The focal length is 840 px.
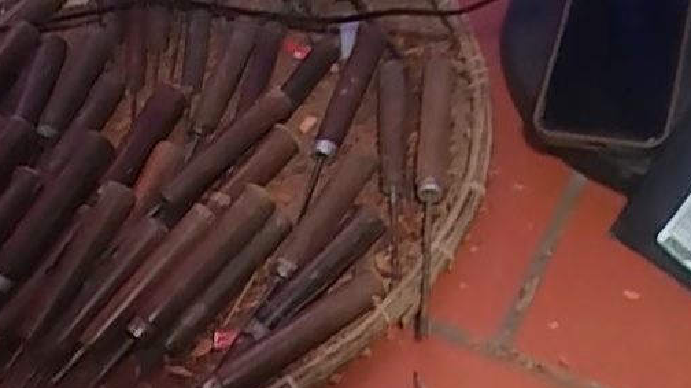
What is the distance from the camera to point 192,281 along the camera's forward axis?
1.563 ft

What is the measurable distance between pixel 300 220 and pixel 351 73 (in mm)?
123

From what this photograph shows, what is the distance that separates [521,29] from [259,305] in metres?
0.253

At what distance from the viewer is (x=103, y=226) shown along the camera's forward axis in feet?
1.652

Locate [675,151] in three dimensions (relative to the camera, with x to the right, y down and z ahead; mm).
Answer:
(185, -24, 466)

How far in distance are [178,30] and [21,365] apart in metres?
0.264

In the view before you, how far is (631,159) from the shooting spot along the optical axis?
48.4 cm

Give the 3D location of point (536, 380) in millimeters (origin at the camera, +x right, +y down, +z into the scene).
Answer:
(103, 100, 447)

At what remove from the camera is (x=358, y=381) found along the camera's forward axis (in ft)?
1.523

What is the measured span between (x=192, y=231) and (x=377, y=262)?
0.109m

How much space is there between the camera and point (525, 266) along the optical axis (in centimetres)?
48.8

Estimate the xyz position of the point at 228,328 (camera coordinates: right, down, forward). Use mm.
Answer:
(-67, 77, 484)

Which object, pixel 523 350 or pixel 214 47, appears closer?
pixel 523 350

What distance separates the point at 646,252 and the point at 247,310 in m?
0.231

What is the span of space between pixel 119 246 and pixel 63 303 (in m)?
0.045

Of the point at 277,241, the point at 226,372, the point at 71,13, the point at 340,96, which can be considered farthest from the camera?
the point at 71,13

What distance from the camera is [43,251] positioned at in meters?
0.501

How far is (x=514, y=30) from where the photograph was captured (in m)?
0.562

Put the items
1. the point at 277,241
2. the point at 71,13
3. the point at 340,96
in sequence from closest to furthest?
the point at 277,241 < the point at 340,96 < the point at 71,13

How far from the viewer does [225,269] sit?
487 millimetres

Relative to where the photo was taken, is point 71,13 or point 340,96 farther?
point 71,13

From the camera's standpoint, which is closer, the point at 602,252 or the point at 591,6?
the point at 602,252

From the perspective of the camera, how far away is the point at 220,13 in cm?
62.2
